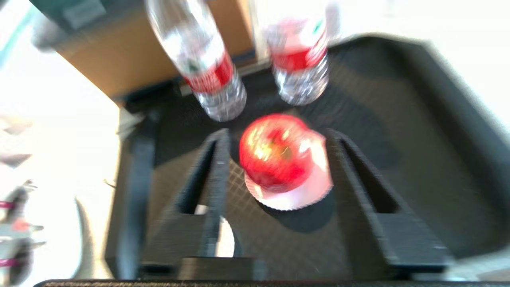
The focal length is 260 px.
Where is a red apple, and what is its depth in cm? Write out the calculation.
Location: (275, 152)
Edges: (240, 157), (310, 149)
Size in the image = √((310 - 240)² + (157 - 149)²) = 70 px
True size ≈ 7.5 cm
Depth = focal length × true size / size in the image = 260 × 7.5 / 70 = 27.9 cm
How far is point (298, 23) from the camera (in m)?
0.278
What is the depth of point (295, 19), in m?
0.275
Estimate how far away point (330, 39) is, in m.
0.434
